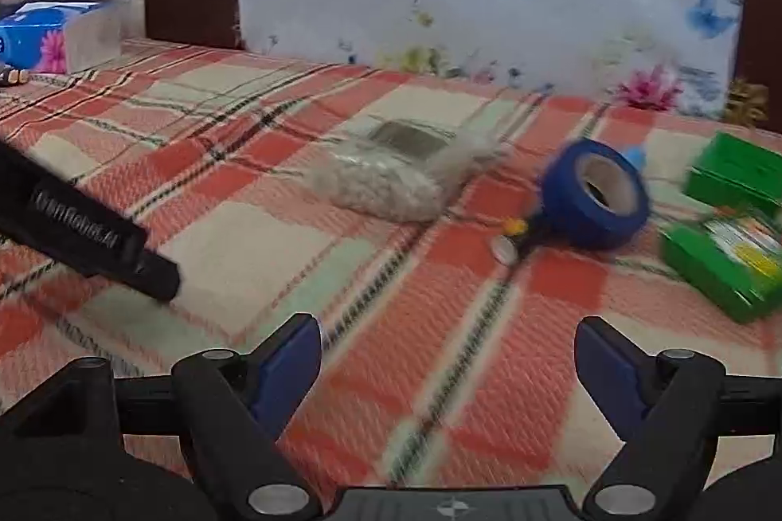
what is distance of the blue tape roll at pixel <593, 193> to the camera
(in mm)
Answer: 273 millimetres.
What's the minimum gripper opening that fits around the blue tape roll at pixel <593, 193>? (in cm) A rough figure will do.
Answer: 5 centimetres.
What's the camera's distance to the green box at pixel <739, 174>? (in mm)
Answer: 306 millimetres.
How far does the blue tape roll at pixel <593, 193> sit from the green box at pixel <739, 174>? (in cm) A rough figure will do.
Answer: 10 centimetres.
